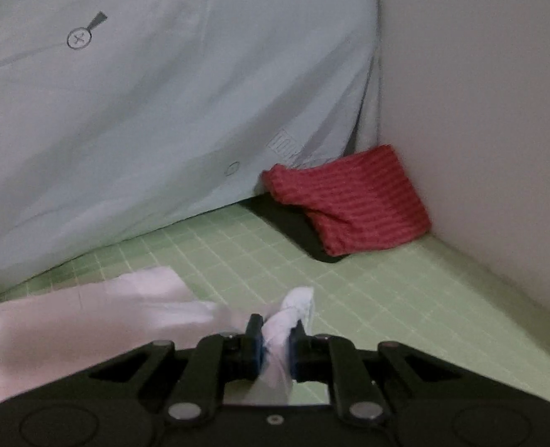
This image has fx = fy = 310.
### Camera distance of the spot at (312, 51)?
around 41.8 centimeters

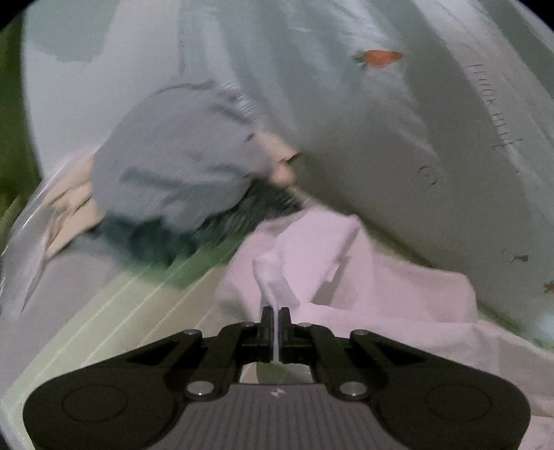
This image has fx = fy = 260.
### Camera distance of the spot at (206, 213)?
around 28.5 centimeters

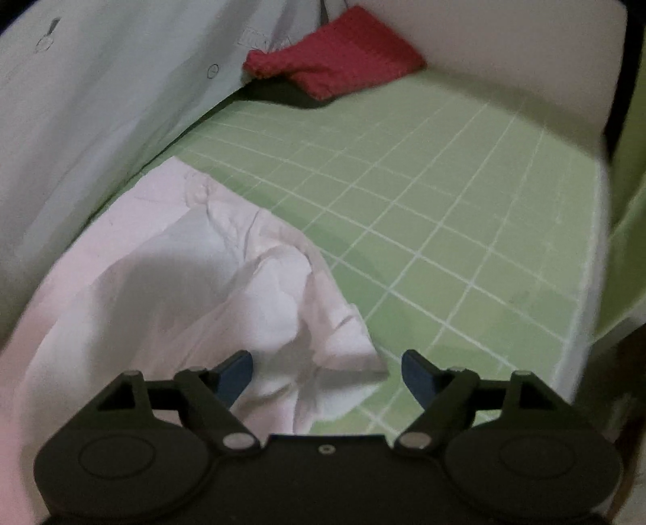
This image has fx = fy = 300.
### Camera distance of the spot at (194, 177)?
around 29.3 centimeters

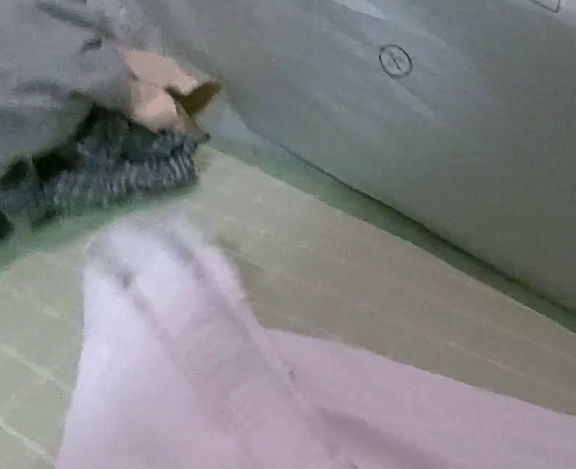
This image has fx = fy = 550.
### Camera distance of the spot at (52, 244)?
around 44.1 centimeters

